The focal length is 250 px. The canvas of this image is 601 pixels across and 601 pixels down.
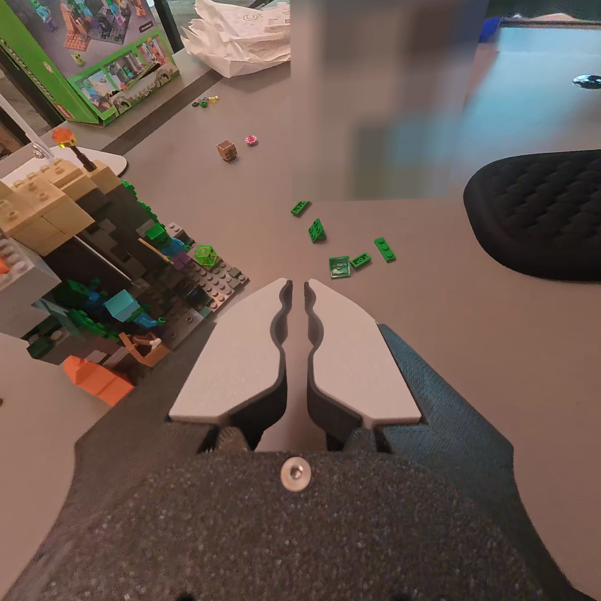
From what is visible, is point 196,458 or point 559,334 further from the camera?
point 559,334

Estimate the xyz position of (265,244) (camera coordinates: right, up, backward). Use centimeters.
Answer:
(-3.3, 5.1, -23.3)

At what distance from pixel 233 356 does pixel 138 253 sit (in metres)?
0.183

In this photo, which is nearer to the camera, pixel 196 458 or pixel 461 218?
pixel 196 458

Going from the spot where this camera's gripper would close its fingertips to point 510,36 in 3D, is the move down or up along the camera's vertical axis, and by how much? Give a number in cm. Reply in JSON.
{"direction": "up", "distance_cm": 39.3}

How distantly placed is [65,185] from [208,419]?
0.541 ft

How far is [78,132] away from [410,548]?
58.7cm

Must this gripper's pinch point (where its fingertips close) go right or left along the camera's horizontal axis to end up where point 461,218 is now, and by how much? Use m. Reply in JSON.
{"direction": "right", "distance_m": 0.143}

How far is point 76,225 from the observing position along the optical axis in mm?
143

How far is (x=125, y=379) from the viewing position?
17.1 centimetres

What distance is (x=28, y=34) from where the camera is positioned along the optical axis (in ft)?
0.996

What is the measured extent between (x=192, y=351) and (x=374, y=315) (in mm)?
138

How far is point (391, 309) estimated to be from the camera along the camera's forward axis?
0.614 feet

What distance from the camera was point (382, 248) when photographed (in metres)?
0.210

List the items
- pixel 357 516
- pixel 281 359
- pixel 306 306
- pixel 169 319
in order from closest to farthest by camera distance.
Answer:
pixel 357 516 < pixel 281 359 < pixel 306 306 < pixel 169 319

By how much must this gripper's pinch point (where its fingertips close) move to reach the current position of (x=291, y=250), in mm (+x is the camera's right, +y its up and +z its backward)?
(-6, 35, -83)

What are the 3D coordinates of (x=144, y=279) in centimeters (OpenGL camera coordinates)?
(-13.8, 1.9, -22.3)

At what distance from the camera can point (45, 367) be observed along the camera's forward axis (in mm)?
196

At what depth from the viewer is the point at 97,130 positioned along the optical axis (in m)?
0.386

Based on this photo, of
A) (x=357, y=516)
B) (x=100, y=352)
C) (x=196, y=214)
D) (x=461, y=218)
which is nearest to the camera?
(x=357, y=516)

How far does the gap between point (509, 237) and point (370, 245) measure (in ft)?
0.326

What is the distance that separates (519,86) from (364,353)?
442 mm

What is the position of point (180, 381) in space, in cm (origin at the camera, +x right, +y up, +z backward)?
(-3.4, -2.3, -7.1)

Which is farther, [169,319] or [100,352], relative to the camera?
[169,319]

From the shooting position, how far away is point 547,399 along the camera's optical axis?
0.147 m

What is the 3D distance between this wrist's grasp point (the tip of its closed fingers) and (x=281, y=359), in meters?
0.070

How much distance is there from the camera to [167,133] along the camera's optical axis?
0.358m
